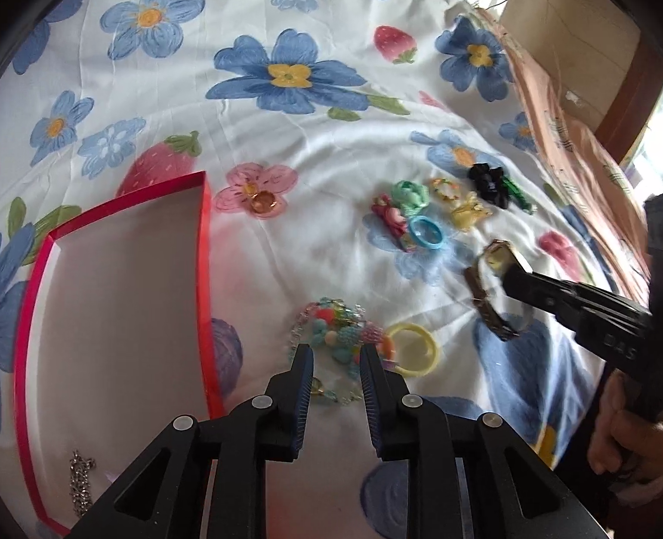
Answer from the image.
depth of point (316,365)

about 0.152 m

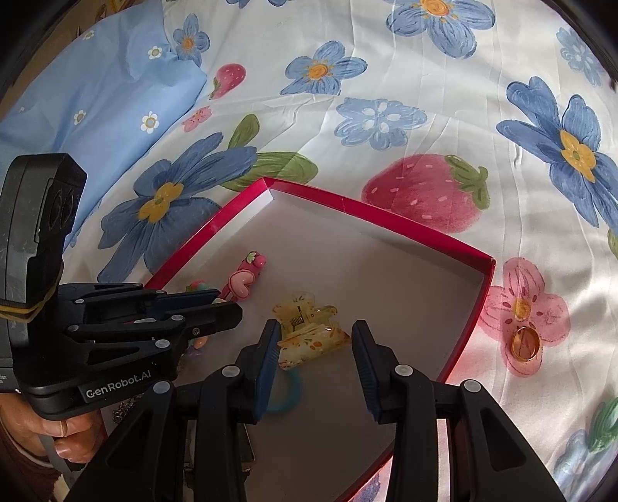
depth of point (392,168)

about 0.214 m

